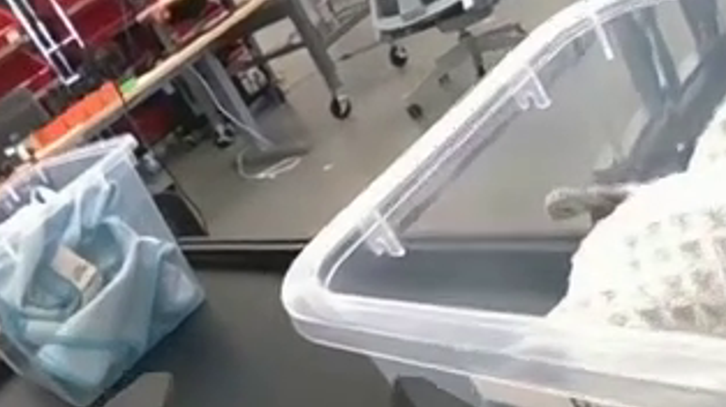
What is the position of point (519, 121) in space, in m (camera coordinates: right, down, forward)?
(0.052, -0.028, 0.279)

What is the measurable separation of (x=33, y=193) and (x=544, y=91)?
59.3 centimetres

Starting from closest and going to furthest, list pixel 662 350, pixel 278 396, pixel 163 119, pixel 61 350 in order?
pixel 662 350 → pixel 278 396 → pixel 61 350 → pixel 163 119

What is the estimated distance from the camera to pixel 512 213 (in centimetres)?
26.9

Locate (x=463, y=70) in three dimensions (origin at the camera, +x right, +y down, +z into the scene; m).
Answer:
(0.446, -0.617, 3.745)

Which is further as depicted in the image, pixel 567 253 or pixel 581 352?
pixel 567 253

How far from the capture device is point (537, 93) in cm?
28.6

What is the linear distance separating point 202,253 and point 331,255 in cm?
50.1

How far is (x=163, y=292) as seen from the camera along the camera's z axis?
58.1 centimetres

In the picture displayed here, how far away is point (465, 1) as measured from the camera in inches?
130.06

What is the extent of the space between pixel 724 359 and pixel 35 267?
0.487 meters

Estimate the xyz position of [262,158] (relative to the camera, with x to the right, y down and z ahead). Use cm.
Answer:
(-58.3, -25.4, 425.8)

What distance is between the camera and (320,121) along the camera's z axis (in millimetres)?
4300

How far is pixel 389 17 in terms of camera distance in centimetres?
354.1

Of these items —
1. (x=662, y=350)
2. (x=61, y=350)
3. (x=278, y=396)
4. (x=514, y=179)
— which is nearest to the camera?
(x=662, y=350)

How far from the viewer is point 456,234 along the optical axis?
251mm

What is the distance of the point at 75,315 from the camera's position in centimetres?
53.9

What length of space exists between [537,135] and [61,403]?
466mm

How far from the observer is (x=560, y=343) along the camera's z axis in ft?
0.492

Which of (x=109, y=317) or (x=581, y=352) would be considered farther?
(x=109, y=317)

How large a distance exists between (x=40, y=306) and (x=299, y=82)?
4800 millimetres

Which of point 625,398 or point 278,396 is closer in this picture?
point 625,398

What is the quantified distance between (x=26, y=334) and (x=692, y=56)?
1.489 ft
